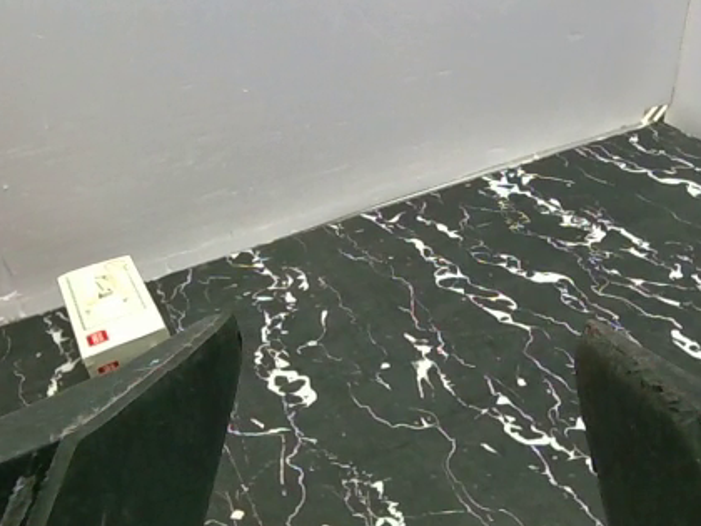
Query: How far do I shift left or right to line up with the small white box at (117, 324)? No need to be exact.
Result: left 0.19 meters
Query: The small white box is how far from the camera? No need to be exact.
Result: about 0.43 meters
